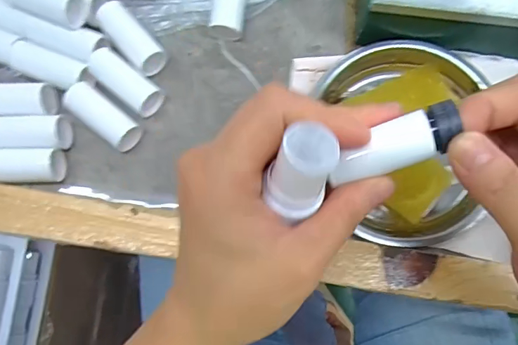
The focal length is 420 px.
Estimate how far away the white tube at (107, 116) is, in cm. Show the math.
Edges: (68, 88), (136, 144)
True span ≈ 5.7 cm
Span in pixels = √((136 − 68)² + (144 − 88)²) = 88 px
Distance = focal length × true span / span in pixels = 420 × 5.7 / 88 = 27.2 cm
